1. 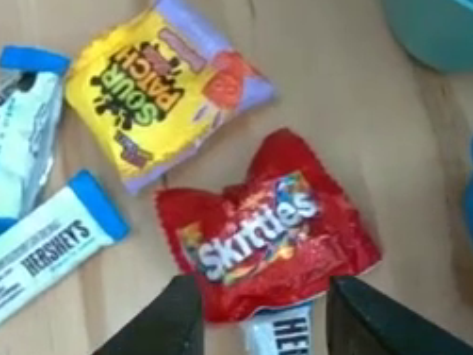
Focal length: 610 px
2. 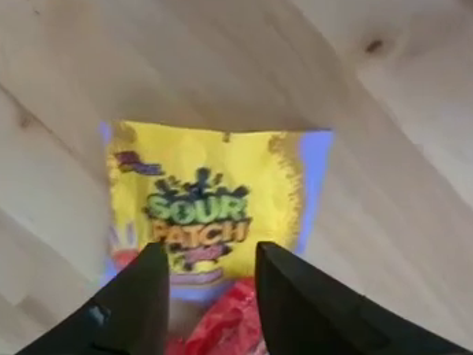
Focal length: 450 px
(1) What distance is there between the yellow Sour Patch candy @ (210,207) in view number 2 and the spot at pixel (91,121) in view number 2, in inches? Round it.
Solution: 2 in.
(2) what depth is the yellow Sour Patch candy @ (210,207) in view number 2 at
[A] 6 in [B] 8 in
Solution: [A]
